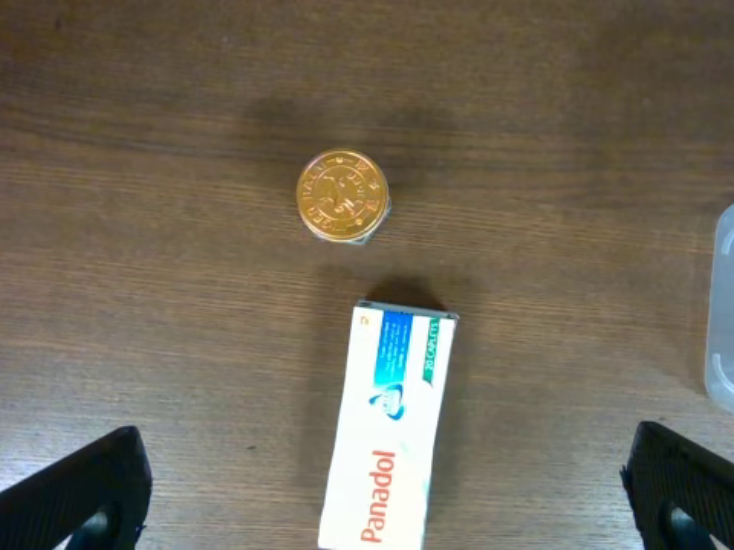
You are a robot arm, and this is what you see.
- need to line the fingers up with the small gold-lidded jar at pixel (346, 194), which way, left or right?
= left
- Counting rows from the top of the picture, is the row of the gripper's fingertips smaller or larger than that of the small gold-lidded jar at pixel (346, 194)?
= Larger.
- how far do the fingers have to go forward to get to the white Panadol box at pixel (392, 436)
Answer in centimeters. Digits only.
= 10.4
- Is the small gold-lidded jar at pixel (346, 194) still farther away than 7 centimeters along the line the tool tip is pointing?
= Yep.
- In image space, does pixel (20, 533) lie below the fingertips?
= Yep.
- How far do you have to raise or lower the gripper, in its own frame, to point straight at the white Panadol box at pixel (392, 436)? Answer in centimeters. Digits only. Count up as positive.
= -9.7
